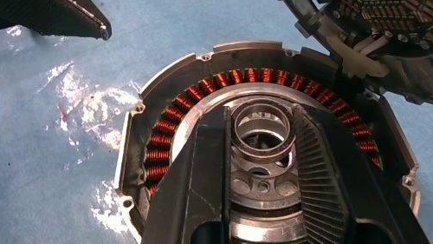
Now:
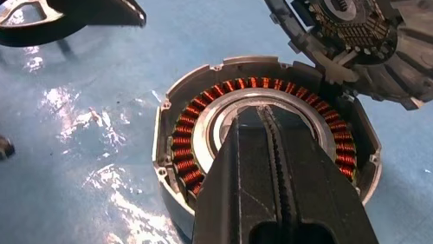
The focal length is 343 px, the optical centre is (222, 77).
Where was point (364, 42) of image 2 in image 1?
[399, 27]
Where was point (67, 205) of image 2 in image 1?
[23, 230]
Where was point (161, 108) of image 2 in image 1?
[132, 113]
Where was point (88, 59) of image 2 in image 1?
[61, 44]
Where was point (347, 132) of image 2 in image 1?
[371, 141]
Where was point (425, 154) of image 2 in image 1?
out of view
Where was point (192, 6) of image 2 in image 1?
out of view
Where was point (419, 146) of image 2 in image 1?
out of view
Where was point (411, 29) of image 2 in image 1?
out of view
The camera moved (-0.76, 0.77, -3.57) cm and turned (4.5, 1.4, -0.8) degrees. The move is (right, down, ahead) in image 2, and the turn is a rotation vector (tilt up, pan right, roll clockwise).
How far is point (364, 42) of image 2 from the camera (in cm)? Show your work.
Match in image 1: (399, 27)
Lens distortion: small
Corrected for the turn = (399, 27) rotated by (-4.5, -1.4, 0.8) degrees = (388, 57)
Shift in x = 388 - 364 = 24 px
Pixels from centre = 388 - 222 = 166 px
Depth = (focal length * move right - pixels from centre * move ahead) / shift = (343 * (-0.76) - 166 * (-3.57)) / 24 = (-260.68 - (-592.62)) / 24 = 331.94 / 24 = 13.8 cm
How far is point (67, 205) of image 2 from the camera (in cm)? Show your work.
Match in image 1: (23, 230)
Lens distortion: small
Corrected for the turn = (23, 230) rotated by (-4.5, -1.4, 0.8) degrees = (1, 263)
Shift in x = 1 - 67 = -66 px
Pixels from centre = 1 - 222 = -221 px
Depth = (focal length * move right - pixels from centre * move ahead) / shift = (343 * (-0.76) - (-221) * (-3.57)) / (-66) = (-260.68 - 788.97) / (-66) = -1049.65 / (-66) = 15.9 cm
